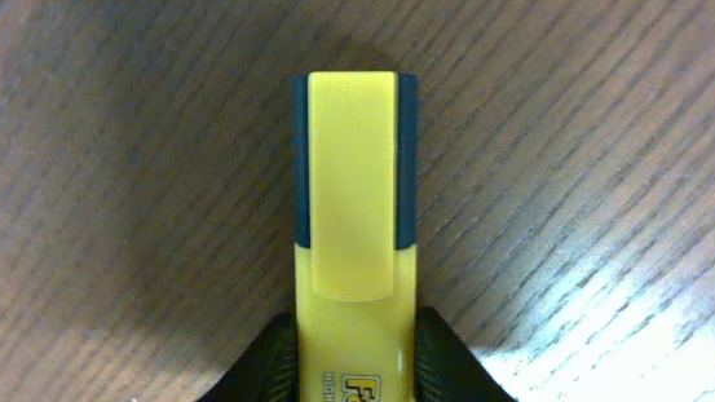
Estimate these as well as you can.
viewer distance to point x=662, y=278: 9 centimeters
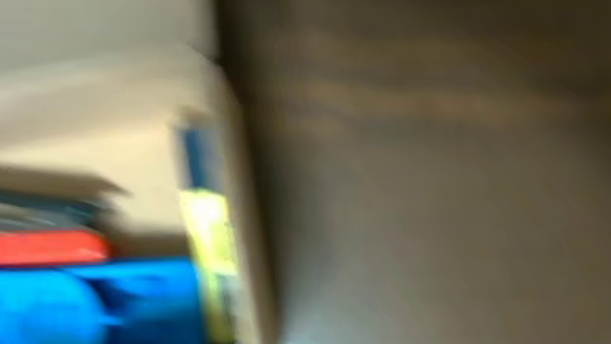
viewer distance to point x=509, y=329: 27 centimeters
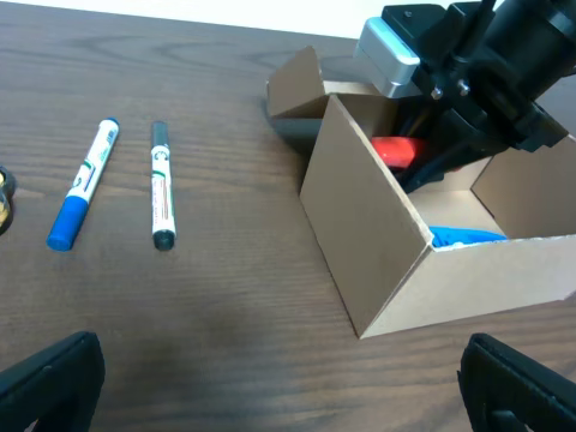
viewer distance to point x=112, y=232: 27 centimeters
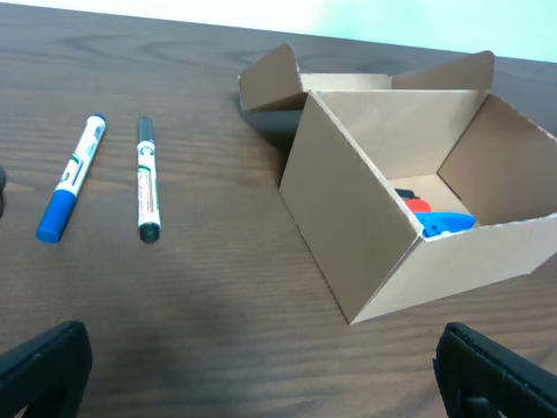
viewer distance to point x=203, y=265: 27 centimeters
